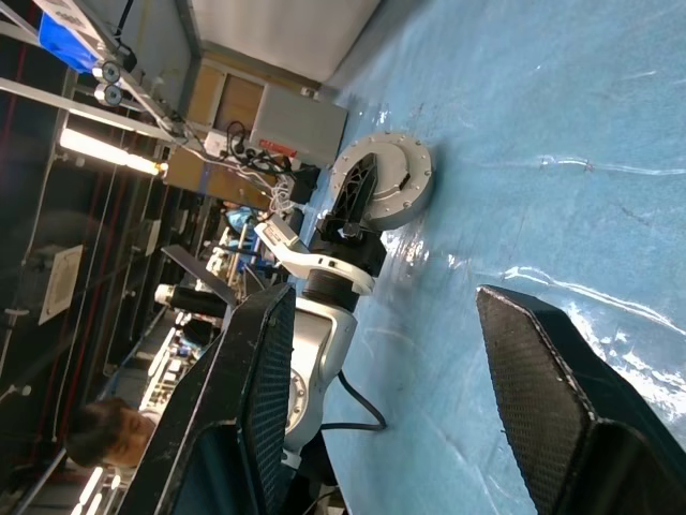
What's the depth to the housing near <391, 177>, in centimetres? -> The housing near <391, 177> sits about 37.0 cm away.
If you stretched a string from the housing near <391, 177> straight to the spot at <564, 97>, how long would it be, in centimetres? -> 15.2 cm
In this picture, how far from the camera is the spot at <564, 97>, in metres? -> 0.246 m from the camera.
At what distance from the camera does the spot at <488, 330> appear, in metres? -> Depth: 0.100 m.
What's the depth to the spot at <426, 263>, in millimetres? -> Approximately 355 mm.
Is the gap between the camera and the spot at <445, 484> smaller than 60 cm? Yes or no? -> yes
